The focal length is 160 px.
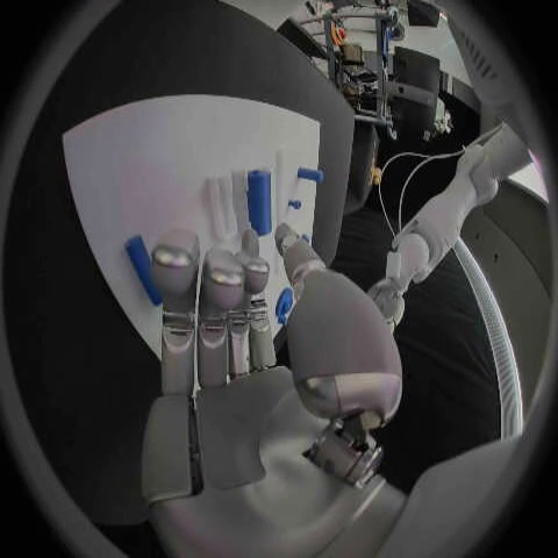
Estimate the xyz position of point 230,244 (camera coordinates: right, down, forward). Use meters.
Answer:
(-0.052, -0.032, 0.181)

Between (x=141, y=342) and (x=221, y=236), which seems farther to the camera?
(x=221, y=236)

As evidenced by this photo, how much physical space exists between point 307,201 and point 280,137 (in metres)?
0.142

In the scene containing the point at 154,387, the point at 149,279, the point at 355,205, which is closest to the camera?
the point at 149,279

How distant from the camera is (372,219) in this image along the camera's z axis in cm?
218.6

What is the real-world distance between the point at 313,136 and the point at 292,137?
84 mm

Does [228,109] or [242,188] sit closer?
[228,109]

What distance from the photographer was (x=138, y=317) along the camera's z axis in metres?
0.109

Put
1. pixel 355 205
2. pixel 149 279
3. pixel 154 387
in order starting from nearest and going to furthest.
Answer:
1. pixel 149 279
2. pixel 154 387
3. pixel 355 205

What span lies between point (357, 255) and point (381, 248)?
41.7 centimetres

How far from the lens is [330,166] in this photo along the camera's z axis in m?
0.381

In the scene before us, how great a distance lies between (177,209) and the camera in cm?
11.8

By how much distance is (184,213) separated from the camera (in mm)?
124

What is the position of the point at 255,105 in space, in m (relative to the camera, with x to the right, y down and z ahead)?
(-0.022, -0.161, 0.138)

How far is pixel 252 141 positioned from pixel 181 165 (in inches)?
3.54

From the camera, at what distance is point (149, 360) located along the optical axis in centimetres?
12.3

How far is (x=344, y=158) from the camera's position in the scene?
0.468 meters

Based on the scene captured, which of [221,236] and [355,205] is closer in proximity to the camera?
[221,236]

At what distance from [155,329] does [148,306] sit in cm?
2.3

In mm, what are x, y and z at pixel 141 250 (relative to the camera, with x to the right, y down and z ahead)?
(-96, -16, 88)

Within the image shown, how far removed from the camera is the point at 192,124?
0.099 m

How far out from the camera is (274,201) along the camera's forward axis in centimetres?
22.8

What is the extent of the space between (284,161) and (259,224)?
0.341 feet
